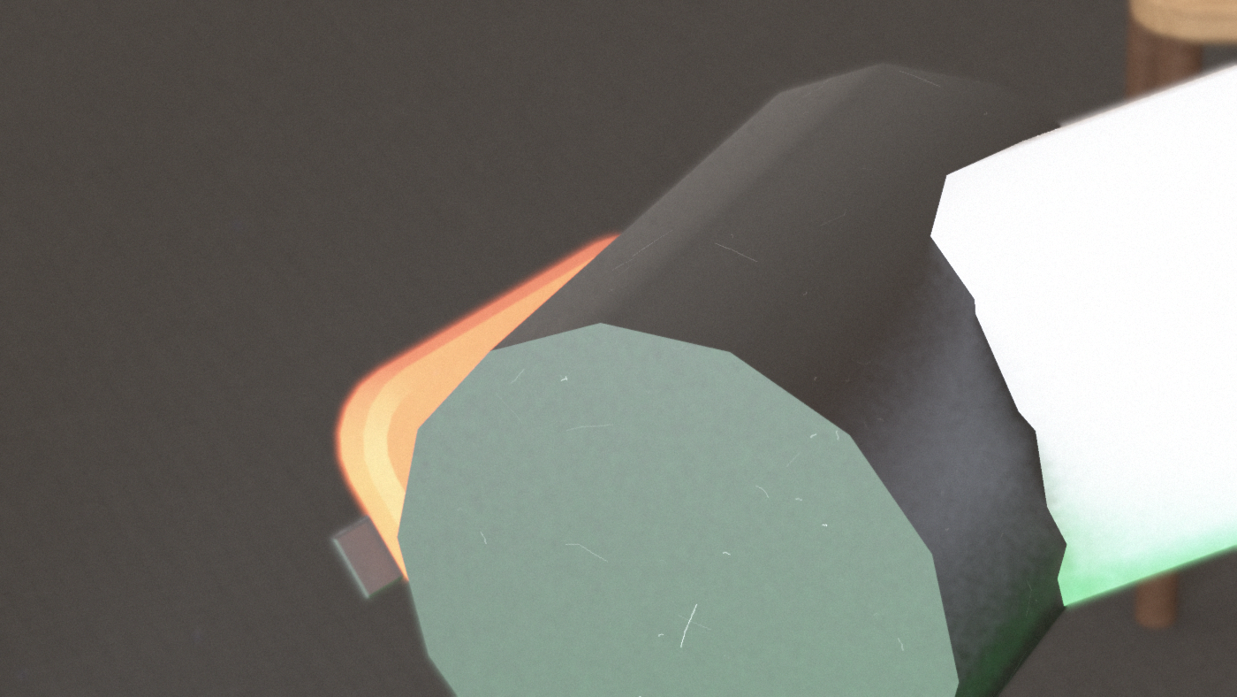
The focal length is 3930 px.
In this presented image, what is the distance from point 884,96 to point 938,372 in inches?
2.33

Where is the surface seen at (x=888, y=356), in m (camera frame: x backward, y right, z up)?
(-0.468, 0.032, -0.001)

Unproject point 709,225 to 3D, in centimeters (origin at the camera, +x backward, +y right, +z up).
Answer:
(-48.6, 1.1, 1.5)

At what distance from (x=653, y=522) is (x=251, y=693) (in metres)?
2.166

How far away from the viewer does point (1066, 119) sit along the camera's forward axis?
337.7 cm

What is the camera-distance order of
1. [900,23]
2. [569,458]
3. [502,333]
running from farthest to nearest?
1. [900,23]
2. [502,333]
3. [569,458]

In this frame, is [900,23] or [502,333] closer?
[502,333]

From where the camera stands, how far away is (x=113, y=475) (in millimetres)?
2878

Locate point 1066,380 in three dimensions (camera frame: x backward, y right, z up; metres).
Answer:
(-0.481, 0.055, -0.004)

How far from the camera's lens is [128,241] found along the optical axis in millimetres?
3219

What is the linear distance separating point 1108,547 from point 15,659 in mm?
2227

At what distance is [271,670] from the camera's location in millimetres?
2639

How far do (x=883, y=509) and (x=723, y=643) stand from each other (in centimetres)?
3.2

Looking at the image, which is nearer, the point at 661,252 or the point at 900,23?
the point at 661,252

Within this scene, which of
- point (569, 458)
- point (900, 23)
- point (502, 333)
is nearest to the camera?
point (569, 458)

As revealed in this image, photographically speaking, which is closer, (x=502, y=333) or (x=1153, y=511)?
(x=1153, y=511)

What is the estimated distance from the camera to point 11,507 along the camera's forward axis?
2.841 m

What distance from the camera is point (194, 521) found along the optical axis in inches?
110.88

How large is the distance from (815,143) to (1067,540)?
6.1 cm

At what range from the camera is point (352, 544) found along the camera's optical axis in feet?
2.206

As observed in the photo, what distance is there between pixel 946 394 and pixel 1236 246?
42 mm

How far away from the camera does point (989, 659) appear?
47.4 cm

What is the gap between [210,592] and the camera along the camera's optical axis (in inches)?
107.49
